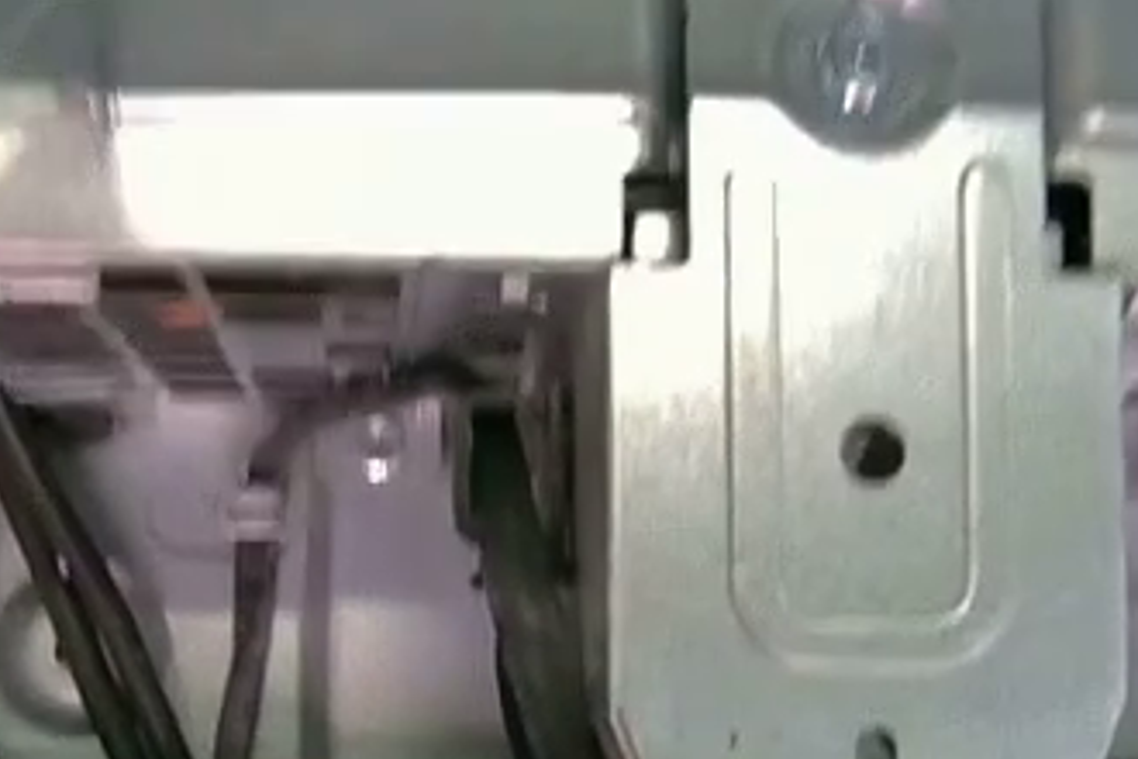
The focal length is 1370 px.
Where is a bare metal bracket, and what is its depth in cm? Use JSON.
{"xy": [853, 377], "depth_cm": 12.4}
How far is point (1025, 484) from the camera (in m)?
0.125
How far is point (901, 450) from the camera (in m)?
0.125
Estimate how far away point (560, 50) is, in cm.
12.6
